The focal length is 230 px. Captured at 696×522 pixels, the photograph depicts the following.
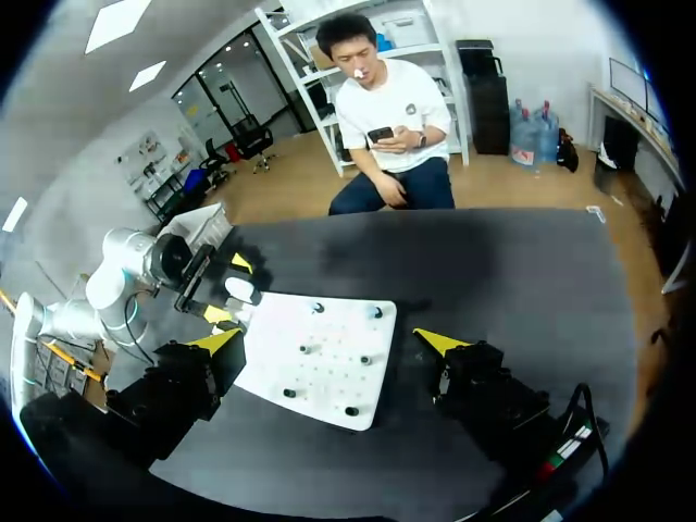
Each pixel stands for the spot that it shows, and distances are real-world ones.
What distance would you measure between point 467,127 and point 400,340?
2257 mm

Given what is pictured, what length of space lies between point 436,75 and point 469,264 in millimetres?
1928

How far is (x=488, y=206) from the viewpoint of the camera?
1.228 metres

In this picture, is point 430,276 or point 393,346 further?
point 430,276

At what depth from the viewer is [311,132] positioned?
3554 millimetres

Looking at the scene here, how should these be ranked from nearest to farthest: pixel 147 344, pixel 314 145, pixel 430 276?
pixel 430 276, pixel 147 344, pixel 314 145

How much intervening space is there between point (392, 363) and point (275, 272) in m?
0.261

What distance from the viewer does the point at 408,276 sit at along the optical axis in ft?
0.984

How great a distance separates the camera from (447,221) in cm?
33.4

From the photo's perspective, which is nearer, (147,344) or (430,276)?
(430,276)

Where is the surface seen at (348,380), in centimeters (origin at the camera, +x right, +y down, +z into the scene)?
(1.5, 14.2, 23.1)

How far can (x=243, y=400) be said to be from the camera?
257 millimetres

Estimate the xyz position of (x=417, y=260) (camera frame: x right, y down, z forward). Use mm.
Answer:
(115, 10, 311)

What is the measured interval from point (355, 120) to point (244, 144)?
2.545 meters

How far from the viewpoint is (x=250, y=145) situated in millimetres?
2833

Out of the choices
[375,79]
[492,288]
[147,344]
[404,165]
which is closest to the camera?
[492,288]

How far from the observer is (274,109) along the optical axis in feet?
13.680

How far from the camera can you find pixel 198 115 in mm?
3602

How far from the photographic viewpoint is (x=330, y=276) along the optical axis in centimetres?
35.3

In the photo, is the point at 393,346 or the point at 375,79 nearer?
the point at 393,346

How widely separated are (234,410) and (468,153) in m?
2.221

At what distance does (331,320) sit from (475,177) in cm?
169.6

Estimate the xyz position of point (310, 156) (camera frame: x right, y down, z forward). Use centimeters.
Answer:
(-32.1, -125.6, 277.9)
